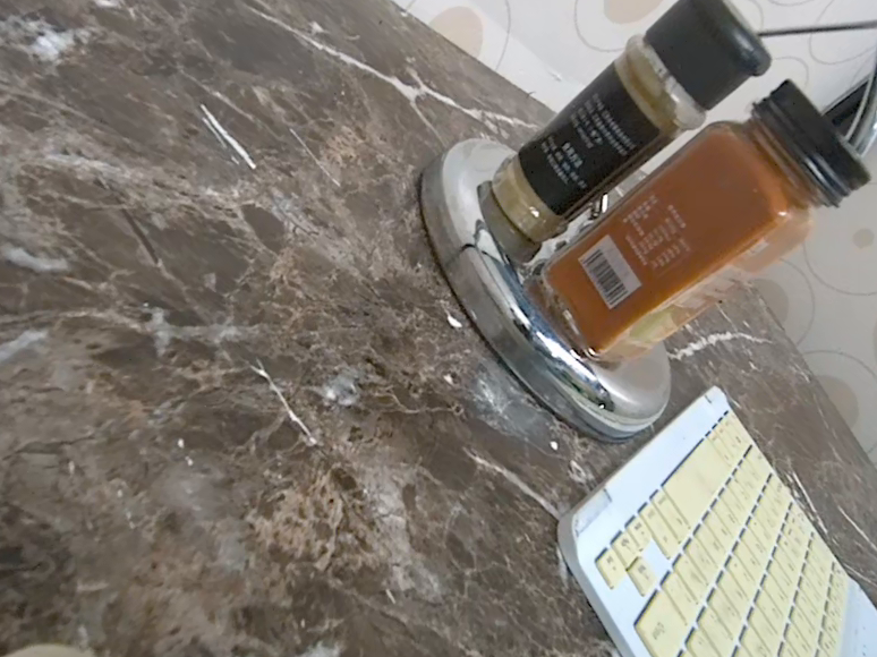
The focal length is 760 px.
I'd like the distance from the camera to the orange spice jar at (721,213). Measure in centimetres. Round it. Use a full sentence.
In camera coordinates, the orange spice jar at (721,213) has a depth of 26 centimetres.
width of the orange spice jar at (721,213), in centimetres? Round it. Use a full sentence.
For the orange spice jar at (721,213), the width is 4 centimetres.
